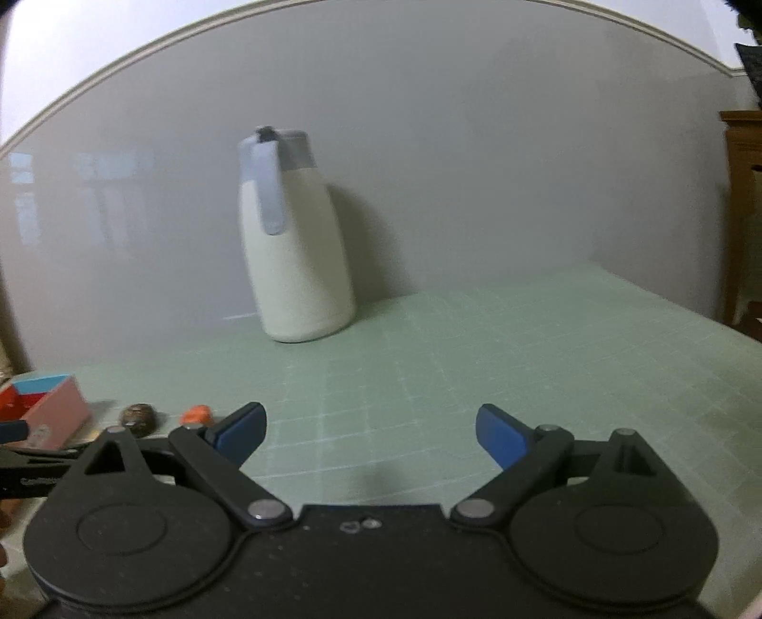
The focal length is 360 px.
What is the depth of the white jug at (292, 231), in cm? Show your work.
Physical span ≈ 12.1 cm
Edges: (243, 242), (337, 222)
Apparent span = √((337 - 243)² + (242 - 222)²) = 96 px
Distance = focal length · physical span / apparent span = 360 · 12.1 / 96 = 45.4 cm
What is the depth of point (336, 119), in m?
0.471
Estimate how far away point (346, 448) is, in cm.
24.3
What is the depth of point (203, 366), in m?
0.422
